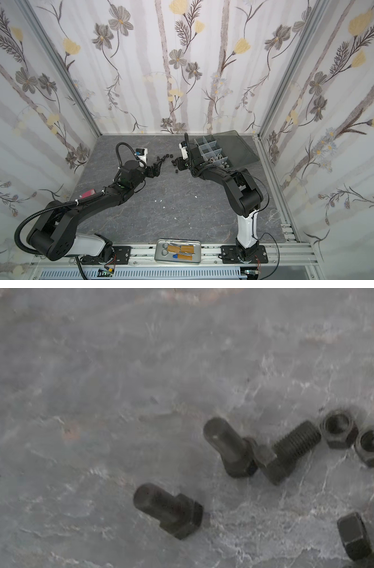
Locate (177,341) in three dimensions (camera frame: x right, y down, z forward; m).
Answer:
(-0.003, -0.069, 0.361)

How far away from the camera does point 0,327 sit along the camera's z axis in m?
0.546

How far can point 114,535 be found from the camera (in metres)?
0.289

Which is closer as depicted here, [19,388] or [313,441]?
[313,441]

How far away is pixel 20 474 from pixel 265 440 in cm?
22.4

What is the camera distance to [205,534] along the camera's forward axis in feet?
0.807

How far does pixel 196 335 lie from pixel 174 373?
0.124 ft

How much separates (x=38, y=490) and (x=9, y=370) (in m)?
0.172

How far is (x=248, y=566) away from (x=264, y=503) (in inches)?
1.45

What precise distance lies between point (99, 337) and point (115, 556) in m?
0.223

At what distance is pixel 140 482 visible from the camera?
11.85 inches

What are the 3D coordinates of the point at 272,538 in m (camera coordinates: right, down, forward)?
(0.049, 0.060, 0.218)

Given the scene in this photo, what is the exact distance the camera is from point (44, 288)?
54.5 centimetres

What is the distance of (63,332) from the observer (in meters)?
0.469

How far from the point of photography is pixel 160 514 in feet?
0.780

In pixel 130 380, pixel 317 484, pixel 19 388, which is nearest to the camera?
pixel 317 484

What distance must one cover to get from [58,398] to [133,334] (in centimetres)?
8.7

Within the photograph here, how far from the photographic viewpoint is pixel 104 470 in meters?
0.329

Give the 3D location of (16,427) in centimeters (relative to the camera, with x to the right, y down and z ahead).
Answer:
(-14.3, 0.2, 42.4)

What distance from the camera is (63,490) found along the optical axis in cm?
34.2

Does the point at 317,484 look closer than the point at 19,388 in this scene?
Yes

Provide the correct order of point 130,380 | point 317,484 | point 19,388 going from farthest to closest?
point 19,388 → point 130,380 → point 317,484
